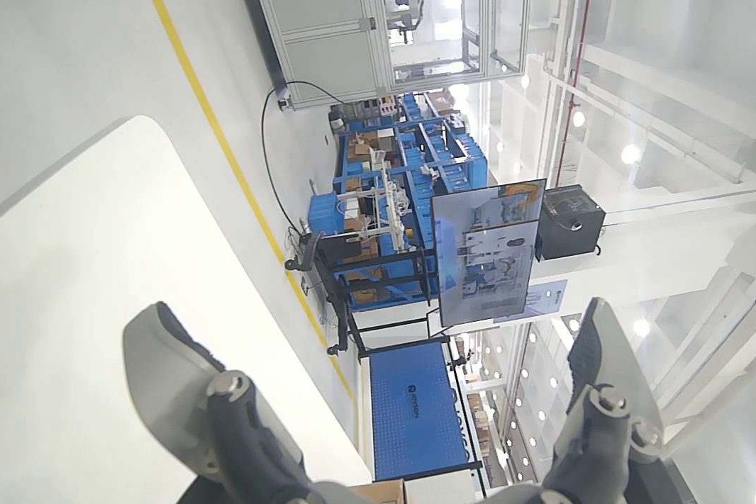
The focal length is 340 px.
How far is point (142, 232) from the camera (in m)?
0.252
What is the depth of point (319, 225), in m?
2.908
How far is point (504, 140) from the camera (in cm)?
597.5
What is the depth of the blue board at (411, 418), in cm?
391.3
